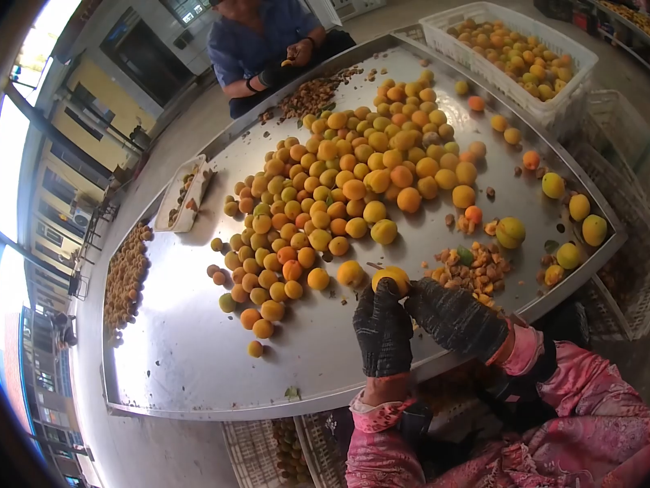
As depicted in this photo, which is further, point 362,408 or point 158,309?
point 158,309

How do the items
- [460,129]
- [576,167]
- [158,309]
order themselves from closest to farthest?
[576,167], [460,129], [158,309]

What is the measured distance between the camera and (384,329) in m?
0.26

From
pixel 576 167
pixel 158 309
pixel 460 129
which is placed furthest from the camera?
pixel 158 309

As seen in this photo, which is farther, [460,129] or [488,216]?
[460,129]

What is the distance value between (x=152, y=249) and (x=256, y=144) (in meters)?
0.70

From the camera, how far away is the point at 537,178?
346 mm

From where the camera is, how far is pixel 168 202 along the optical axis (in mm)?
885

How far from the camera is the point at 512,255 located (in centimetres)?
34.0

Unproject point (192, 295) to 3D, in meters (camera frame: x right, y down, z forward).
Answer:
(-0.421, 0.164, 0.700)

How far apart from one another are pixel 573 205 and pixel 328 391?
569 mm

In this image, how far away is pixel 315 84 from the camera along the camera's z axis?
2.464ft

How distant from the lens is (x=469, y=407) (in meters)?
0.41

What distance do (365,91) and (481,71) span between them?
1.209 feet

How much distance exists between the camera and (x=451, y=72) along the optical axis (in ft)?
1.68

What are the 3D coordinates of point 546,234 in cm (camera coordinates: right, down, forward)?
(39.1, -1.1, 31.3)

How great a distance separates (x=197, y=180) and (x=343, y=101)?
0.57m

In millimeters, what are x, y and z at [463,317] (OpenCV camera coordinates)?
(146, 81, 230)

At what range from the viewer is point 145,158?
9.876ft

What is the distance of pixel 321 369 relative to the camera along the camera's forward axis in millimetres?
431

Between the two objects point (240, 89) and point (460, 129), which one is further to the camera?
point (240, 89)

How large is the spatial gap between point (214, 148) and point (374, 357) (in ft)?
3.32

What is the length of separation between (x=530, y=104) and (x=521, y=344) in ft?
1.53
